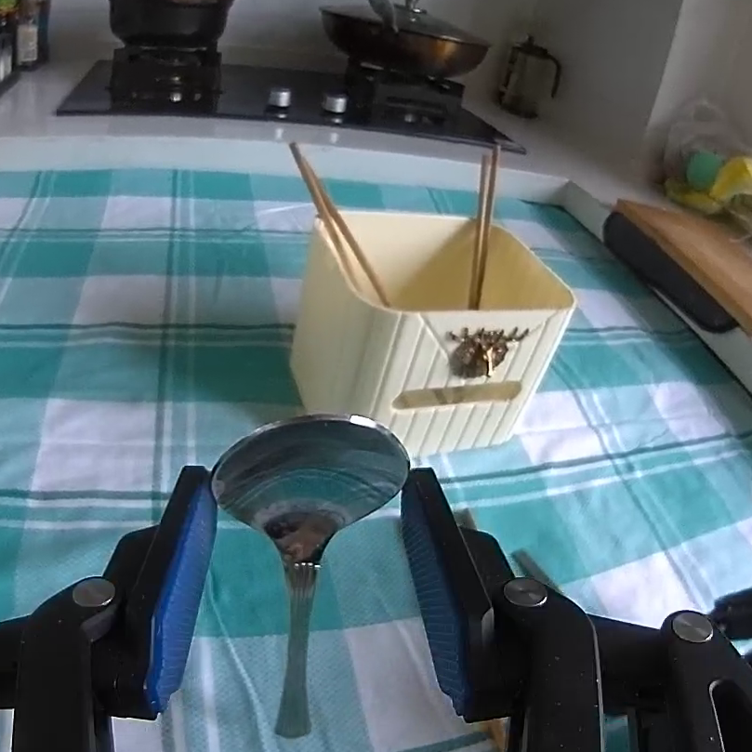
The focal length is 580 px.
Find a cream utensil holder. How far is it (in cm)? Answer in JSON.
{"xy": [394, 365], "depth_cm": 32.7}
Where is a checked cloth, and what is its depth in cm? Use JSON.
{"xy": [89, 332], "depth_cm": 44.7}
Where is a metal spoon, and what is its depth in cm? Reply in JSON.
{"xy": [301, 479], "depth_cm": 12.9}
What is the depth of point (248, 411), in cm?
40.4
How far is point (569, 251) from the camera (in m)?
0.731
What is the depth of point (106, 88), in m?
0.842
